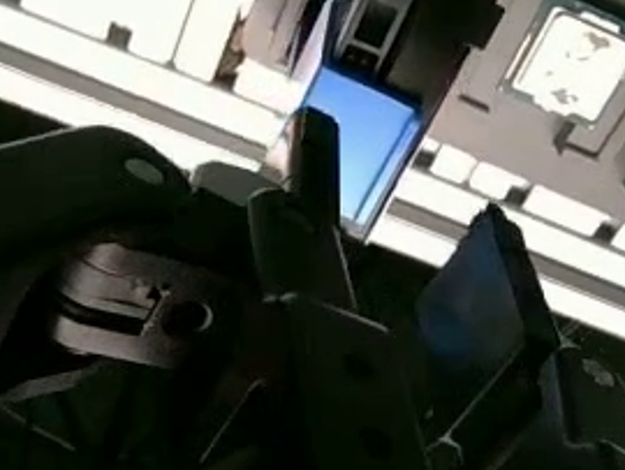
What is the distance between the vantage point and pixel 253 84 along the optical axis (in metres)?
0.335

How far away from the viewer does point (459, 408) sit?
12.6 cm

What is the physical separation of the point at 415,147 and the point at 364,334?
84 millimetres

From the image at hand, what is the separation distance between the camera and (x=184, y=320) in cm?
11.1

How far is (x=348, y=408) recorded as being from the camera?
84mm

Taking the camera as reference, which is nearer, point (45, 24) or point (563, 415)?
point (563, 415)

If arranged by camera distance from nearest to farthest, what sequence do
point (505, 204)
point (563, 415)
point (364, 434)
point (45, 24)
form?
1. point (364, 434)
2. point (563, 415)
3. point (45, 24)
4. point (505, 204)

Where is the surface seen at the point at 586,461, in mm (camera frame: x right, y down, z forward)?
(30, 25, 100)

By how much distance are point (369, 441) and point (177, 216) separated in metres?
0.041

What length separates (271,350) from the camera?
93mm

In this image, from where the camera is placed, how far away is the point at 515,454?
115 millimetres

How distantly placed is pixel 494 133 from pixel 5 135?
3.462 feet

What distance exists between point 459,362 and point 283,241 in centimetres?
3.7

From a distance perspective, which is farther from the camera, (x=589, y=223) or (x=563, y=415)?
(x=589, y=223)

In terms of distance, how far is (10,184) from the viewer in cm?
9.6

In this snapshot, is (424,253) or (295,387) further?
(424,253)

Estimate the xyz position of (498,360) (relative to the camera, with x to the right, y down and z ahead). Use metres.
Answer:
(0.026, 0.017, 0.125)

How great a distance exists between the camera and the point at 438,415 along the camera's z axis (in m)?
0.129

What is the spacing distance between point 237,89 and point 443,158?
0.081m

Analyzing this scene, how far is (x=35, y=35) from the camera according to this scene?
1.082ft

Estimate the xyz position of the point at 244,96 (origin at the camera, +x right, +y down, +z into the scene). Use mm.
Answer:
(-25, -51, 339)

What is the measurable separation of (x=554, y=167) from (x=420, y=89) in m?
0.181

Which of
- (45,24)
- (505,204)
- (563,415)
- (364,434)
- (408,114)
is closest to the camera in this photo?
(364,434)
